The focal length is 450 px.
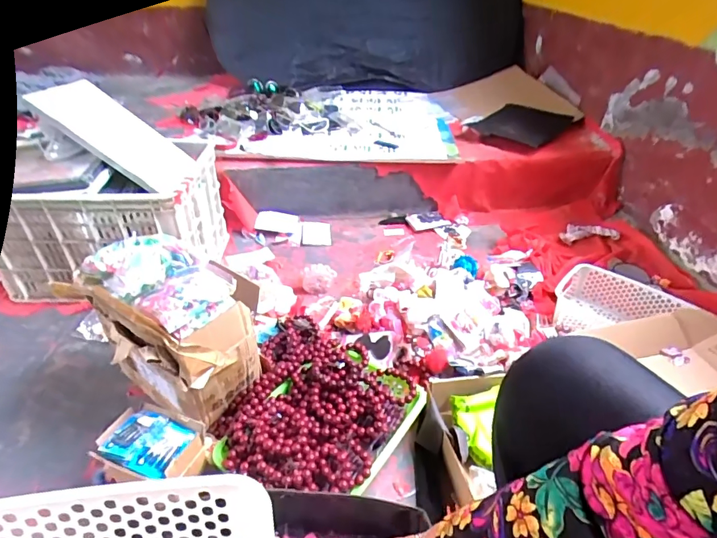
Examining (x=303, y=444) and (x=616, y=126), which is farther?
(x=616, y=126)

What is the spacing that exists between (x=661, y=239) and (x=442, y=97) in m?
1.088

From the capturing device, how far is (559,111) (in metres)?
1.816

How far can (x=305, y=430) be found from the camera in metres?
0.721

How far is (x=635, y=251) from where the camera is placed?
1398 millimetres

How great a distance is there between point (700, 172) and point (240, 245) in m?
1.350

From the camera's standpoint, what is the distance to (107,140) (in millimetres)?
1303

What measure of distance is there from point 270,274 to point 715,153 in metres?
1.221

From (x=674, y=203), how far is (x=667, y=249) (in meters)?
0.141

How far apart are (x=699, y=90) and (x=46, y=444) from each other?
69.72 inches

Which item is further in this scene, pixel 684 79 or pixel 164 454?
pixel 684 79

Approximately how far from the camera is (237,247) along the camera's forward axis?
1451 mm

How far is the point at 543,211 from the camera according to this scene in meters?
1.600

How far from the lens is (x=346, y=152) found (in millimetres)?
1651

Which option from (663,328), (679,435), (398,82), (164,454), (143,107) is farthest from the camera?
(398,82)

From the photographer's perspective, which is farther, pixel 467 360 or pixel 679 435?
pixel 467 360

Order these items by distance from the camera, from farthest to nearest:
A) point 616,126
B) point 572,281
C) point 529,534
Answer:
point 616,126 → point 572,281 → point 529,534

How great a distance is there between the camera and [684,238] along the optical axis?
1.320 meters

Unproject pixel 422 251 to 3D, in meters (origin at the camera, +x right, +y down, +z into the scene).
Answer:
(0.194, -0.055, 1.380)

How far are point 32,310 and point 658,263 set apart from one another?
1.764m

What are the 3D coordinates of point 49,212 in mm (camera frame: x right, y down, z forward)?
(-703, -127, 1031)

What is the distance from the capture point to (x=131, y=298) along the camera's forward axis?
2.359ft

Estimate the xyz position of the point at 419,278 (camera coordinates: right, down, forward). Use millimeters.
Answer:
(159, 26, 1185)
